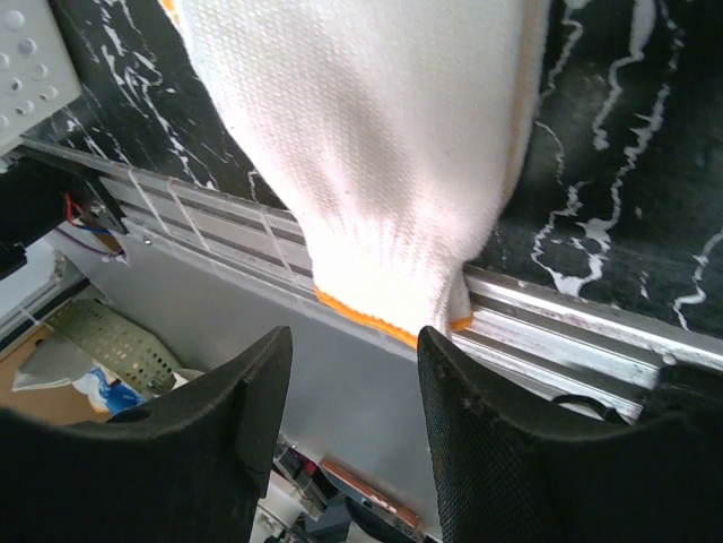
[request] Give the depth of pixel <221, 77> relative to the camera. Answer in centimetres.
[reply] About 14.6cm
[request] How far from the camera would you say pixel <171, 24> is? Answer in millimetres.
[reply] About 186mm
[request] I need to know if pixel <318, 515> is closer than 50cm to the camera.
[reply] No
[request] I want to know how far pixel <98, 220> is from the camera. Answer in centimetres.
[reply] About 42.6cm
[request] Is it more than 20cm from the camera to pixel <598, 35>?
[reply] No
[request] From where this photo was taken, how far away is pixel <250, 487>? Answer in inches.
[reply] About 3.6in
